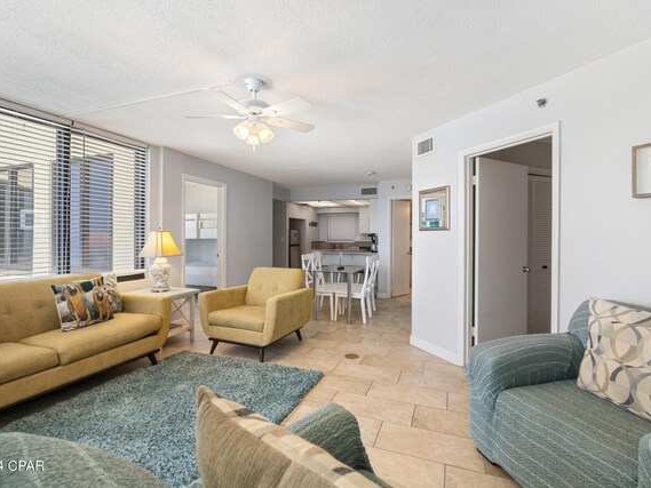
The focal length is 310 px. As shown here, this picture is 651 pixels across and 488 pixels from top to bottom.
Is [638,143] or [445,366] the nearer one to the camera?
[638,143]

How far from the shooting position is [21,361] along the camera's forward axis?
203cm

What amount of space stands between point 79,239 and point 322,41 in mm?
3359

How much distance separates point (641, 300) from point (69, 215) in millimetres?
4952

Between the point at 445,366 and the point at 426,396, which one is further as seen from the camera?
the point at 445,366

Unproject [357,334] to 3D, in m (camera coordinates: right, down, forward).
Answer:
(0.43, 1.20, 4.15)

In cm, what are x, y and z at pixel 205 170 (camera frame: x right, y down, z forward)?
(-199, -121, 516)

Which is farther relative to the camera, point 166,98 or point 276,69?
point 166,98

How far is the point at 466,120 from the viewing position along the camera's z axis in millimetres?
3143

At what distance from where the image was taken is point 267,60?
86.3 inches

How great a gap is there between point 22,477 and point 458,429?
225 centimetres

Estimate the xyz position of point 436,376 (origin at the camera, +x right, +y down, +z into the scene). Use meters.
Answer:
(1.03, 1.23, 2.88)

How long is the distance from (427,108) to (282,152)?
2.33 meters

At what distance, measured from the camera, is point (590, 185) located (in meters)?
2.12

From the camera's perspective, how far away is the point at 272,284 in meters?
3.80

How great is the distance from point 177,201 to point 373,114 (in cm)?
310

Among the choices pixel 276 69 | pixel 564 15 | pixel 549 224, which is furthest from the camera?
pixel 549 224

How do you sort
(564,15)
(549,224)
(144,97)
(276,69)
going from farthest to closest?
(549,224) → (144,97) → (276,69) → (564,15)

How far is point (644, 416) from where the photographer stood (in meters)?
1.34

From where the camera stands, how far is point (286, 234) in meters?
8.37

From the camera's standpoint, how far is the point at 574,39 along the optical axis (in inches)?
75.4

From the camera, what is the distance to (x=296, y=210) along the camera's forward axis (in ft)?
30.1

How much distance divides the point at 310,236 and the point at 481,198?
7.40 metres
